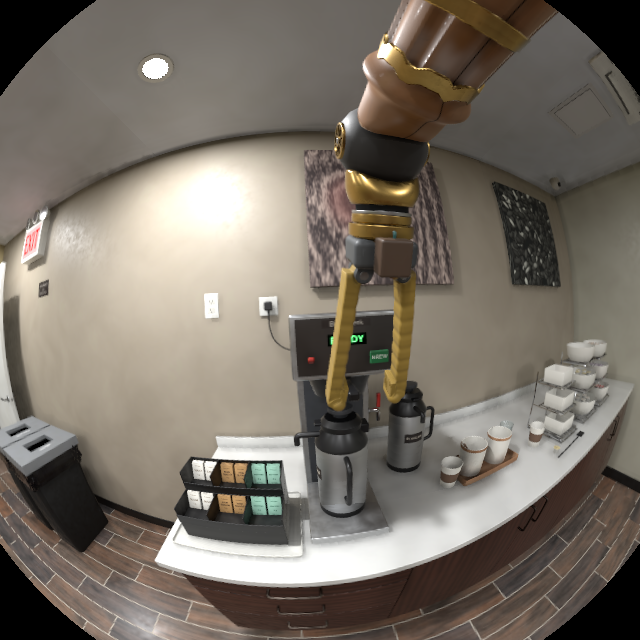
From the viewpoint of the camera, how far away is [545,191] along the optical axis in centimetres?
121.7

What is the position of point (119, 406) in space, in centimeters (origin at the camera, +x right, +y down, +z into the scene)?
(-119.6, 51.6, 97.5)

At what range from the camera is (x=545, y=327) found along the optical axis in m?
1.215

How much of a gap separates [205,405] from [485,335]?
5.221ft

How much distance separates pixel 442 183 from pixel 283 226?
38.65 inches

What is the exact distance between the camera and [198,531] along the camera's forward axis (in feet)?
1.399

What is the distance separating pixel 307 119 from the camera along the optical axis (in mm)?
934

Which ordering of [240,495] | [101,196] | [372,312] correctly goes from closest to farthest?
[372,312] → [240,495] → [101,196]

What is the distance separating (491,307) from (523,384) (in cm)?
69.6

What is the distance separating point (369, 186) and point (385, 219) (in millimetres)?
34

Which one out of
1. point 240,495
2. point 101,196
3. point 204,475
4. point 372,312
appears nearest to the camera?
point 372,312

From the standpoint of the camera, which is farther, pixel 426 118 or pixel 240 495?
pixel 240 495

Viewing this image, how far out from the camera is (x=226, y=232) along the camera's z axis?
1.017 meters

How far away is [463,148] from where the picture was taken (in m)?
1.052

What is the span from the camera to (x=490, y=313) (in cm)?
115.2

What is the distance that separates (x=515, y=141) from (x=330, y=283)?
1.567m

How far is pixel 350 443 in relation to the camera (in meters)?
0.544

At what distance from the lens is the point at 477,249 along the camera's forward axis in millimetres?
1136

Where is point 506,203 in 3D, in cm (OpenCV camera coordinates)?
(128.8, -80.5, 112.1)

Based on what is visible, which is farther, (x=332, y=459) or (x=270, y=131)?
(x=270, y=131)

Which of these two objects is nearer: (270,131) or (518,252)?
(270,131)

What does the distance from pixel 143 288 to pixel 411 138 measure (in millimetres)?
1304

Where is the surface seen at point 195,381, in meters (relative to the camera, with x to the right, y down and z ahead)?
(-0.613, 0.303, 1.020)
